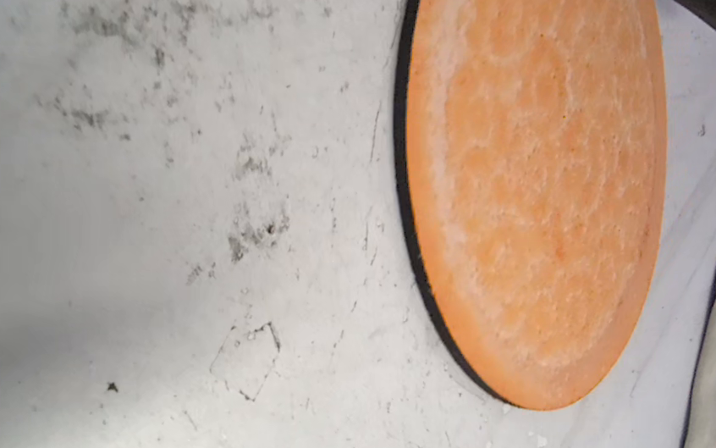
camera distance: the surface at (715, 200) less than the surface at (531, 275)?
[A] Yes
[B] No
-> [B]
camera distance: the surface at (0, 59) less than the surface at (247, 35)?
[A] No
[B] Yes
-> [B]
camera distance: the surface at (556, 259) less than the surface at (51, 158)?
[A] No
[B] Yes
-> [A]
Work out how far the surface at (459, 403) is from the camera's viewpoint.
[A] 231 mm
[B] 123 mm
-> [A]
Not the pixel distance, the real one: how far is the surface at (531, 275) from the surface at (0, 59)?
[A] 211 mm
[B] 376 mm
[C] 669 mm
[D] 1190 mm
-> [A]
